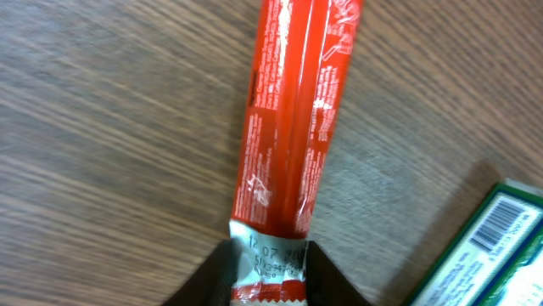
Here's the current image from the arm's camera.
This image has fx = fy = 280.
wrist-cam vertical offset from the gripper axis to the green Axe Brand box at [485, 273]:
2 cm down
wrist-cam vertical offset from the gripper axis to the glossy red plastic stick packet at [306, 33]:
7 cm up
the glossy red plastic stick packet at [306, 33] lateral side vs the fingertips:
Right
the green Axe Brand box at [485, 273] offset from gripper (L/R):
9 cm to the right
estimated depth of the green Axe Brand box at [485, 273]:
11 cm
